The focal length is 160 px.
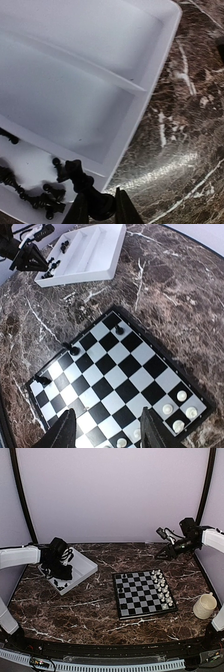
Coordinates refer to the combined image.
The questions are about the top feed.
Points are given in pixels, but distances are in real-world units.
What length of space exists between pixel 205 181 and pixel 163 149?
97 mm

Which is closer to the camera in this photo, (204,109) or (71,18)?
(71,18)

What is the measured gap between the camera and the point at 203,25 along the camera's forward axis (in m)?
0.182

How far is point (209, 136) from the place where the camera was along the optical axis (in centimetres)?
18.5

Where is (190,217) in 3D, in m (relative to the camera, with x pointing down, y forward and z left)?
(0.157, 0.186, -0.122)

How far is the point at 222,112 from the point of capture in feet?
0.620

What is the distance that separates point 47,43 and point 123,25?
0.083m

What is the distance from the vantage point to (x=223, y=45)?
17.6 cm

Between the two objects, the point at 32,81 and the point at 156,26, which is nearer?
the point at 32,81

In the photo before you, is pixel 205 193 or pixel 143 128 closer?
pixel 143 128

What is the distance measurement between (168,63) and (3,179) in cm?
21.8

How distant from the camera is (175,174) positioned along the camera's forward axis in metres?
0.177

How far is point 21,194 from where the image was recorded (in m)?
0.135

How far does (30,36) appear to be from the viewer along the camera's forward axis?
0.141m

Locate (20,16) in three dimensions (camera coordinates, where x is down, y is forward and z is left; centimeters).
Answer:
(-10.9, 13.7, 10.1)

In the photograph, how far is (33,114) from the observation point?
145 mm

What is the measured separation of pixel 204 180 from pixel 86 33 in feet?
0.783
